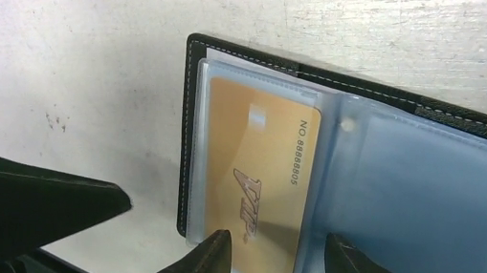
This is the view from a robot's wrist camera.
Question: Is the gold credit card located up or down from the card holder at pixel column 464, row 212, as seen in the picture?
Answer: Up.

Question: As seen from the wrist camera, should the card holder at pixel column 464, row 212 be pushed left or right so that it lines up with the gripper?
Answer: Left.

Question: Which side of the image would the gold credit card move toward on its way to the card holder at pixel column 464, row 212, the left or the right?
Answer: Right.

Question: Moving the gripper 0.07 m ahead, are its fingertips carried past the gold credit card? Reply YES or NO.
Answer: YES.

